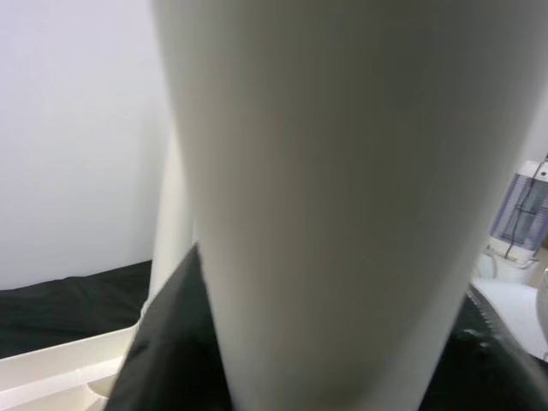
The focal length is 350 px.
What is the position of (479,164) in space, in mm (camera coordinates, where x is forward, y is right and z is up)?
(52, 30, 6)

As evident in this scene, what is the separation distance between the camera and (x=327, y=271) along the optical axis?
2.19 inches

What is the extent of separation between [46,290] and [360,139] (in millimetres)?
545

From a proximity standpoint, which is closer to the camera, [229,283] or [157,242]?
[229,283]

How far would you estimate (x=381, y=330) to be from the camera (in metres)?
0.060

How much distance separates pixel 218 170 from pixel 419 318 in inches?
1.71

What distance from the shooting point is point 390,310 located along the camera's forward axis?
5.9 cm

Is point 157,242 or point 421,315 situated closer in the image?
point 421,315

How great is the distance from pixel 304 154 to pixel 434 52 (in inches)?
0.84

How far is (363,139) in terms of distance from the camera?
4.8 cm

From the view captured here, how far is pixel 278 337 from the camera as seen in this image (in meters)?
0.062

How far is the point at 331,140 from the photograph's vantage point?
1.93 inches

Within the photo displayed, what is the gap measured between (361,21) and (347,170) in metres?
0.019

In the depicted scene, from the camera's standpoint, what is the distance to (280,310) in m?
0.060

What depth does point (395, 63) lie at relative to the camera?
0.045 metres

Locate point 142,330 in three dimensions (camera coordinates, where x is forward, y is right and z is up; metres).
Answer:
(0.066, -0.026, -0.024)

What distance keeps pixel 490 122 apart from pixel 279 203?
0.033 meters

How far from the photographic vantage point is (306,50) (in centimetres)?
4.6

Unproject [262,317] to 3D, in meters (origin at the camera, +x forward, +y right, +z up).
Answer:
(0.061, -0.003, -0.020)
